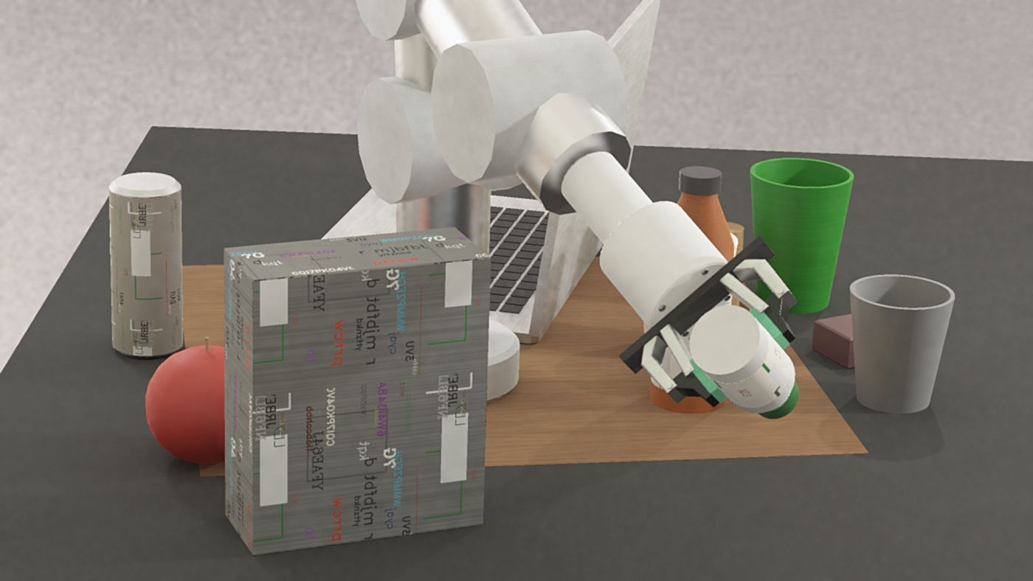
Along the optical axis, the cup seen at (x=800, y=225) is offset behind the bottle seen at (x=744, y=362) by 0.56 meters.
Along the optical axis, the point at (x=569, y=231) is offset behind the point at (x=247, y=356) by 0.43 meters.
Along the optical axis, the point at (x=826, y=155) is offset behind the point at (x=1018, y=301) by 0.39 meters.
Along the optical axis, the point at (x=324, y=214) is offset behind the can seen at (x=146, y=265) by 0.38 meters.
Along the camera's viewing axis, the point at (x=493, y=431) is 1.84 meters out.
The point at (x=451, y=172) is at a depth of 1.83 meters.
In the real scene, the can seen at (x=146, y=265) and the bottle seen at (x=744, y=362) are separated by 0.59 meters, point to point.
